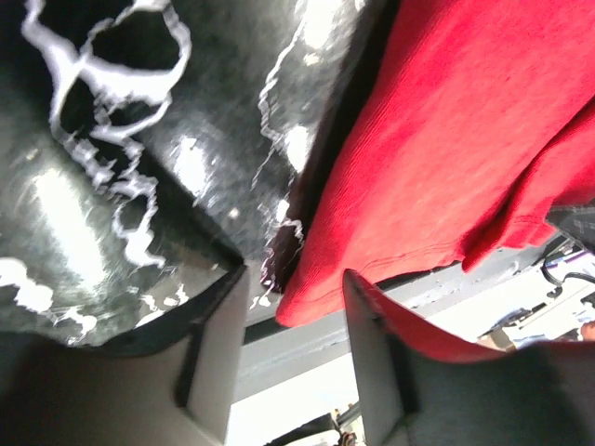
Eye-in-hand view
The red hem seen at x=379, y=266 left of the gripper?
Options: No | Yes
No
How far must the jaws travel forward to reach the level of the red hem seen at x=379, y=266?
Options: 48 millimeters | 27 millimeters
27 millimeters
